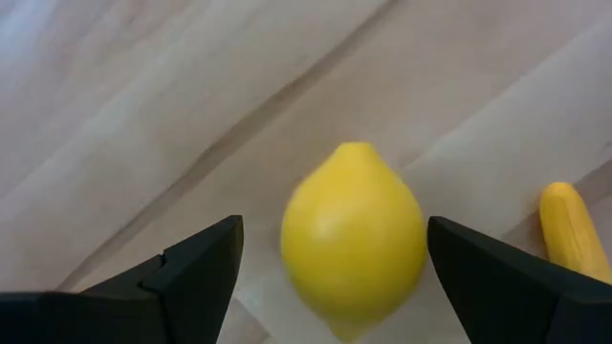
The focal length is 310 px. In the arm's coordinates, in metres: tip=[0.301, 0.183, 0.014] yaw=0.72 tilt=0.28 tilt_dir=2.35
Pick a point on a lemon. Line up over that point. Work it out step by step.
Lemon: at (353, 238)
Going straight down, the gripper lands at: (337, 229)
Error right in the picture ≈ 0.003 m
Error up in the picture ≈ 0.002 m
Picture right, in the arm's axes = (cos(yaw), sin(yaw)) = (cos(0.72), sin(0.72)) = (0.752, 0.659)
Picture up, in the arm's axes = (-sin(yaw), cos(yaw)) = (-0.659, 0.752)
Move = error right × picture right + error up × picture up = 0.003 × (0.752, 0.659) + 0.002 × (-0.659, 0.752) = (0.001, 0.003) m
Goal = tip + move = (0.301, 0.183) + (0.001, 0.003) = (0.302, 0.186) m
Distance to move = √(0.001² + 0.003²) = 0.003 m
Lined up before the move (within 0.02 m)? 0.003 < 0.02, so yes
